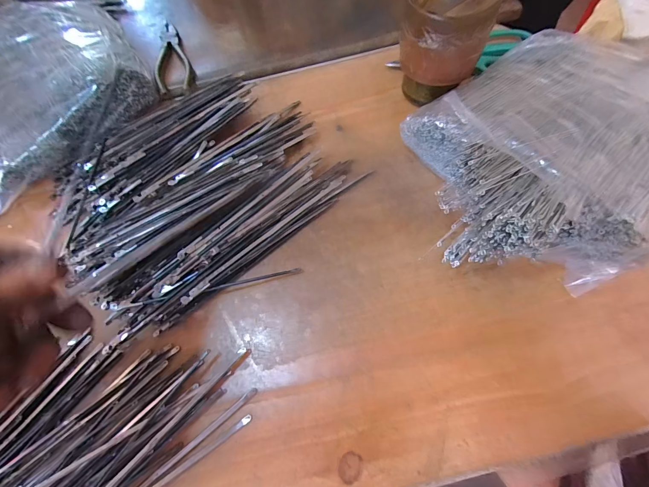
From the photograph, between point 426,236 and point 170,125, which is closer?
point 426,236

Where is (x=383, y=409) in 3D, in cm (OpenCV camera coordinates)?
(4.8, 13.4, 24.6)

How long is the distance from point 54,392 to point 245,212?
230 mm

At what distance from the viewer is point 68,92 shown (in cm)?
34.0

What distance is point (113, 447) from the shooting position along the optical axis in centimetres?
24.2

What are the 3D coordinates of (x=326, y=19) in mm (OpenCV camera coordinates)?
(3, -320, 435)

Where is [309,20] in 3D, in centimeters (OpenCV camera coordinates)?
(-2.1, -32.1, 43.9)

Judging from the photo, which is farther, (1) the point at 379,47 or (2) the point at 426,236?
(1) the point at 379,47

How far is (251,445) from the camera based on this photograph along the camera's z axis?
0.245 meters

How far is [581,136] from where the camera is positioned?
0.249 meters

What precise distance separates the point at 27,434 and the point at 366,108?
46.2cm

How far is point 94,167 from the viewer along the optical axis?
1.106 ft

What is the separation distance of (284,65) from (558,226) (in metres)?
0.372

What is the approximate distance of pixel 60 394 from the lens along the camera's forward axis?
0.876 feet

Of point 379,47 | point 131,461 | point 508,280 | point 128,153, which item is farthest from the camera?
point 379,47

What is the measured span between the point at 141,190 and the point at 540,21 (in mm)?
820

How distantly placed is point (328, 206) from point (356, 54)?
0.240 m

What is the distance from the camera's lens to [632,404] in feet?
0.761

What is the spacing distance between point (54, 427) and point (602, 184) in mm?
482

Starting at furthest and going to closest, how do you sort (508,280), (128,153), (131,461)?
(128,153) > (508,280) > (131,461)

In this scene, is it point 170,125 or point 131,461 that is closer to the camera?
point 131,461

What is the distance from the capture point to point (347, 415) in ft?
0.810

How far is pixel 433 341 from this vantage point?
10.31 inches
